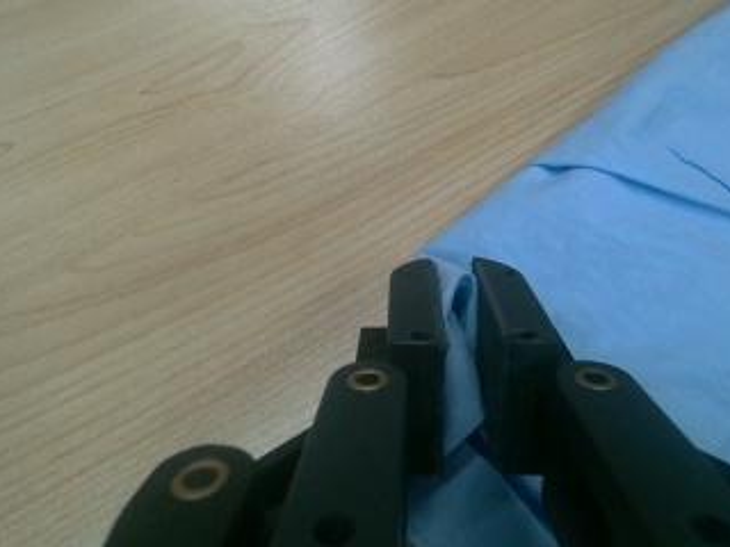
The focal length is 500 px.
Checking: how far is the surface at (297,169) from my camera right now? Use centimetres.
The distance between the lens and the surface at (297,169) is 13.8 centimetres.

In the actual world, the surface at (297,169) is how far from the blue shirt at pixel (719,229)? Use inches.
Taking depth into account, the surface at (297,169) and the blue shirt at pixel (719,229) are 4.1 inches apart.

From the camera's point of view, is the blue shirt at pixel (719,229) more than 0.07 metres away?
yep

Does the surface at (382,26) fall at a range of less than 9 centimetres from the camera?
nope

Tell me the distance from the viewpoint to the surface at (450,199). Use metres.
Along the camera's viewing axis, the surface at (450,199) is 0.132 metres out.

